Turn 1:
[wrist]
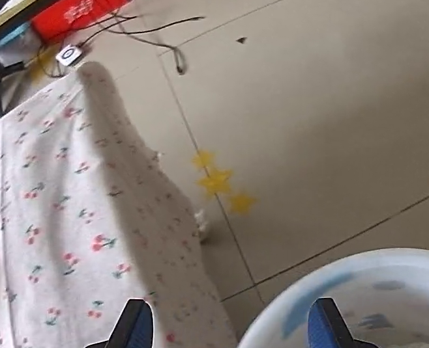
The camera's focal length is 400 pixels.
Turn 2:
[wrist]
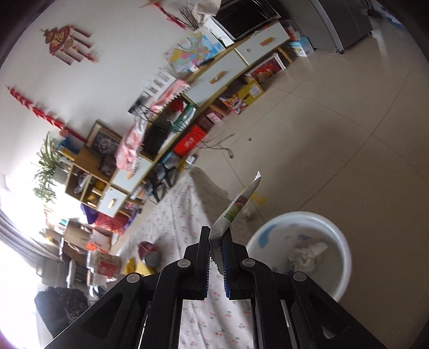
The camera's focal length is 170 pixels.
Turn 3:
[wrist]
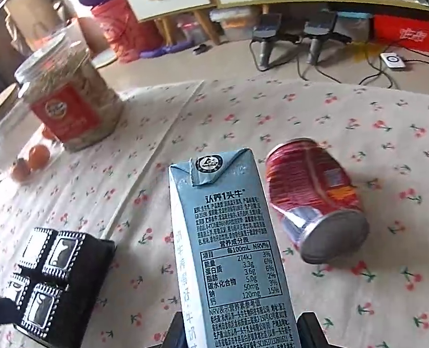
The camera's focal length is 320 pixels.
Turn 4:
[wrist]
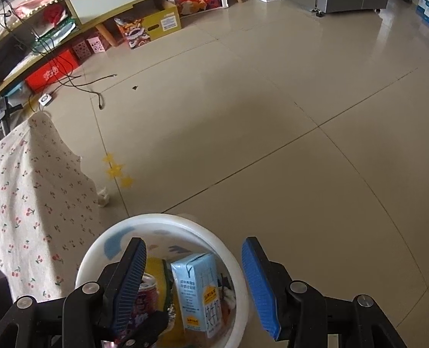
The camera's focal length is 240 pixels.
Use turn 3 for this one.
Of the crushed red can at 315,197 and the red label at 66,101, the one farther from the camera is the red label.
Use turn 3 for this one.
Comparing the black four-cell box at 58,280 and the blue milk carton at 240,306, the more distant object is the black four-cell box.
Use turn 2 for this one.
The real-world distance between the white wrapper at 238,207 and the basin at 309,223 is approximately 7.3 in.
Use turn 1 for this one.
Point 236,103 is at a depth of 30.2 in.
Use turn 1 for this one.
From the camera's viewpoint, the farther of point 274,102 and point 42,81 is point 42,81.
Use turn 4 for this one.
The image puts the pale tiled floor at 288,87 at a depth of 28.7 in.
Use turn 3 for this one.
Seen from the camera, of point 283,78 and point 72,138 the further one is point 283,78.
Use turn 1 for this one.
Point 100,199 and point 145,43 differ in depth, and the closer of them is point 100,199.
